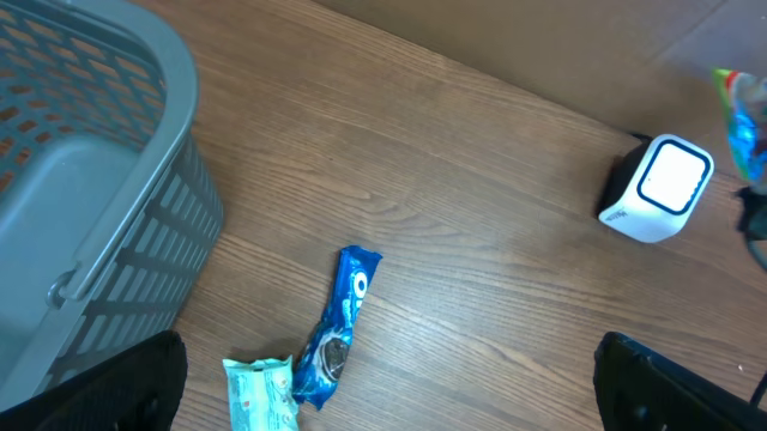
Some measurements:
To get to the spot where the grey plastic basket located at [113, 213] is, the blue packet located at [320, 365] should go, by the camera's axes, 7.9 cm to the left, 16.6 cm up and 21.4 cm back.
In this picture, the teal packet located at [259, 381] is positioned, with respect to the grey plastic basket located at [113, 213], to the right.
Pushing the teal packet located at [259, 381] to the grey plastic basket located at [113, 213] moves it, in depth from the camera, closer
